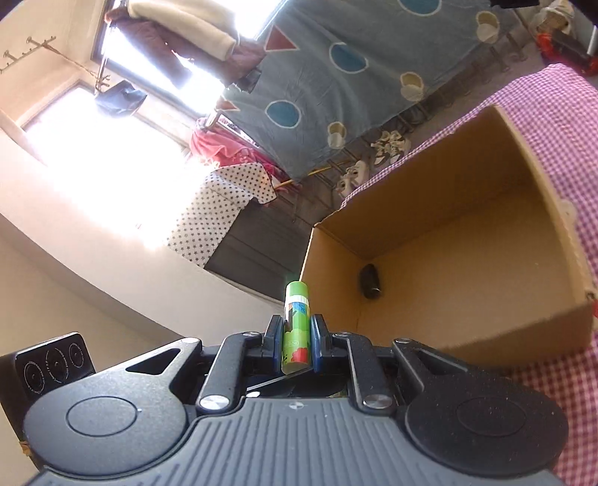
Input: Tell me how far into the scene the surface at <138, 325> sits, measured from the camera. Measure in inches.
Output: Roughly 40.6 inches
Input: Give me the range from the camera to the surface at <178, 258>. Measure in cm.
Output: Roughly 99.8 centimeters
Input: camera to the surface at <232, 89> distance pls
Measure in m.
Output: Roughly 1.421 meters
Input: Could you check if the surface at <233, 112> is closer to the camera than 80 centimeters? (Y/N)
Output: N
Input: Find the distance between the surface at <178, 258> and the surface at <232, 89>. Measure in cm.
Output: Roughly 108.3 centimeters
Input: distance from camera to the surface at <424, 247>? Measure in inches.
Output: Roughly 13.3 inches
